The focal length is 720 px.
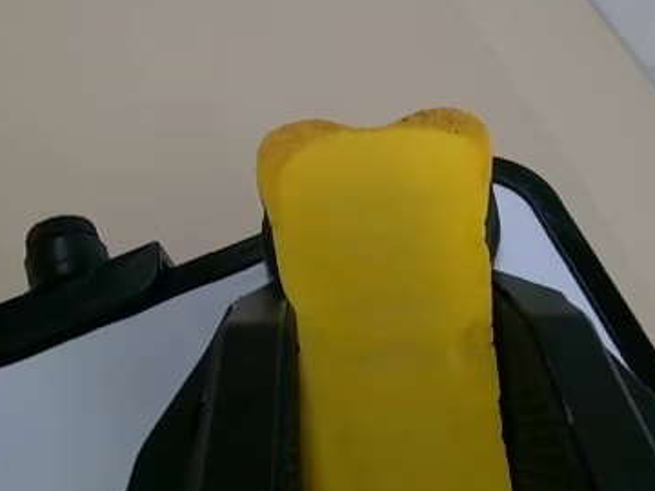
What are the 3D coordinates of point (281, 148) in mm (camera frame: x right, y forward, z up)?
(-6, 93, 13)

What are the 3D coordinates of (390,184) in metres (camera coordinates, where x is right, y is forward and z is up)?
(0.008, 0.090, 0.008)

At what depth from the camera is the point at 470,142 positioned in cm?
9.2

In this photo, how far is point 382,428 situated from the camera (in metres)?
0.08

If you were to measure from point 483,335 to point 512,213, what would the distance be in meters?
0.04

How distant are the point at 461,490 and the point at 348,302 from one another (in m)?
0.03

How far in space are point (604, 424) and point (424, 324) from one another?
0.080ft

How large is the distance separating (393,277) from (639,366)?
0.169 ft

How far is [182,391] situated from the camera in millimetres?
77

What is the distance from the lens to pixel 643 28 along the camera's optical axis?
519 millimetres

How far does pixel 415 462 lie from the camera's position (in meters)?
0.08

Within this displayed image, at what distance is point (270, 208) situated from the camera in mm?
93

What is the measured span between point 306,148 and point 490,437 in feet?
0.14

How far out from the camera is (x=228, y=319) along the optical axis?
0.279 ft

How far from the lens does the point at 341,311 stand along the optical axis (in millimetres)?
86

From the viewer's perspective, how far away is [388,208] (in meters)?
0.09

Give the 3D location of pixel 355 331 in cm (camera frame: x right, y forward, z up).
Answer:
(0.3, 8.5, -1.0)
